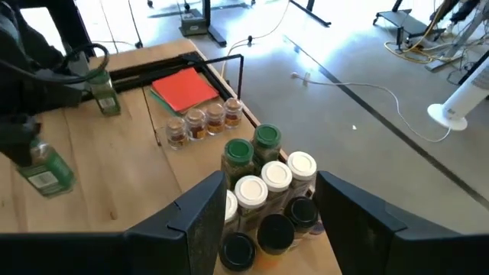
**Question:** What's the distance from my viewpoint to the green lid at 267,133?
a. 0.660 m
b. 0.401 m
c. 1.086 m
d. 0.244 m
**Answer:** b. 0.401 m

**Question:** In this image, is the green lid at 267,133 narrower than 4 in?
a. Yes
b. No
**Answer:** a. Yes

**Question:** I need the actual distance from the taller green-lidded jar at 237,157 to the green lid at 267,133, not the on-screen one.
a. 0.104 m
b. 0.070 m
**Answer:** b. 0.070 m

